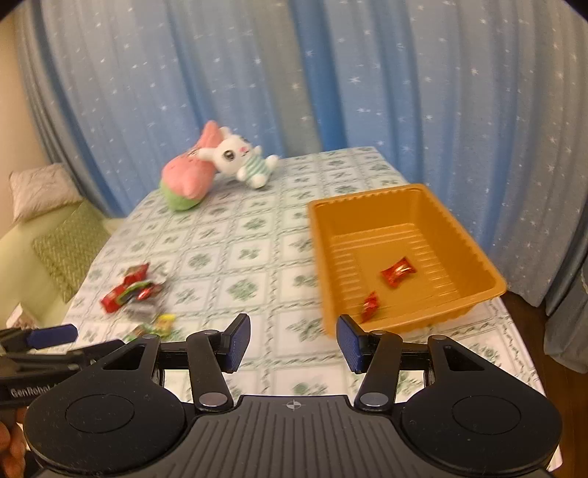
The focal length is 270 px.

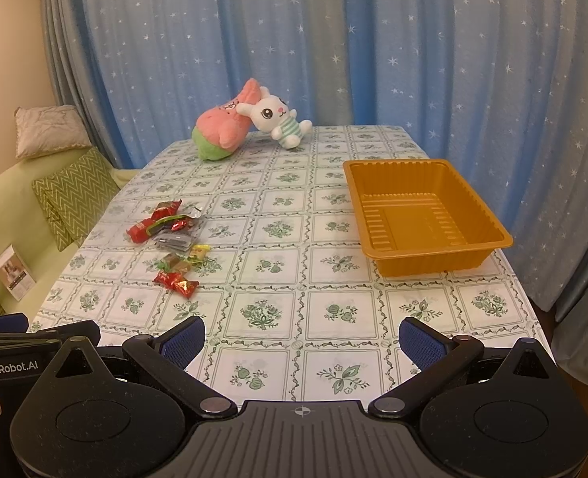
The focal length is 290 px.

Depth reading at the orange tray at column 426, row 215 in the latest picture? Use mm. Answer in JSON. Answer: {"estimate_mm": 496}
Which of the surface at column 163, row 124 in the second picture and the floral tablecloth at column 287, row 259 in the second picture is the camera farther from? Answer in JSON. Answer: {"estimate": "surface at column 163, row 124 in the second picture"}
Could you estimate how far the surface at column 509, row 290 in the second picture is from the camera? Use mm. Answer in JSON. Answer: {"estimate_mm": 342}
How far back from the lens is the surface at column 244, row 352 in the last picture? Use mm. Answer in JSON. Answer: {"estimate_mm": 326}
